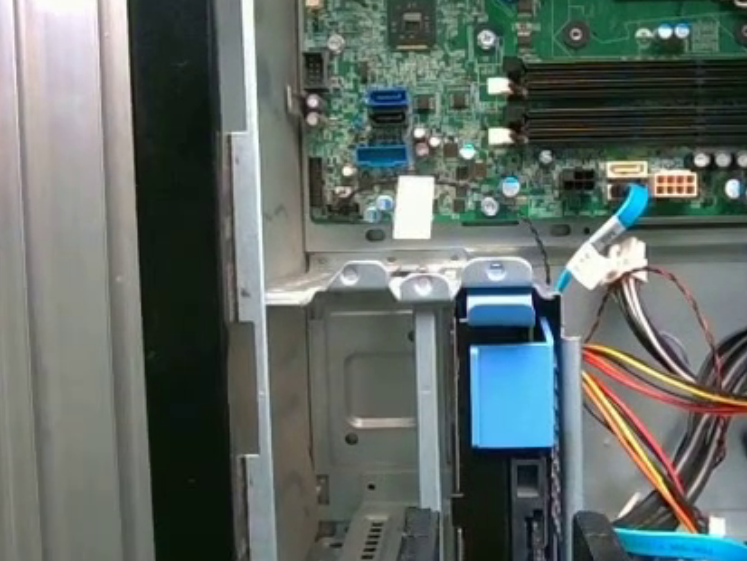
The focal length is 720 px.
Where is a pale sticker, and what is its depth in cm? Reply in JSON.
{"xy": [415, 205], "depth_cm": 25.7}
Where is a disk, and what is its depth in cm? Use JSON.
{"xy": [512, 424], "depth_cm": 18.0}
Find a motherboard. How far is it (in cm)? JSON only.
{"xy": [605, 6], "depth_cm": 31.3}
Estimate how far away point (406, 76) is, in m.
0.314
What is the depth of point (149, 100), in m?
0.159
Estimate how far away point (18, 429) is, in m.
0.344
